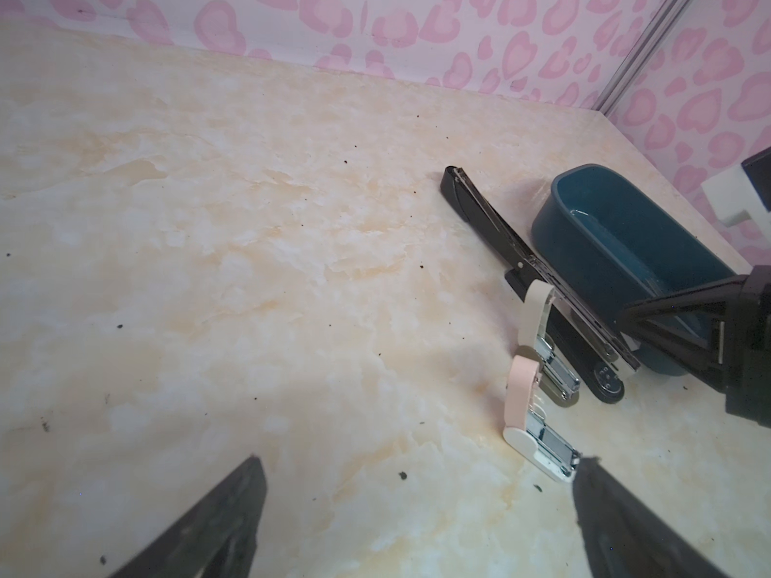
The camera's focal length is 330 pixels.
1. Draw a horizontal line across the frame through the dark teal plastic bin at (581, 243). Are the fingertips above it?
No
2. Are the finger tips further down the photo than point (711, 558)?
No
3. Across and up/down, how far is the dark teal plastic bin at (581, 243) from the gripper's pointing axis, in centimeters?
17.4cm to the right and 2.2cm down
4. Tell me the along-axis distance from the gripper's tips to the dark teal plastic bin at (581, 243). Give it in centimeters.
Around 25.5cm
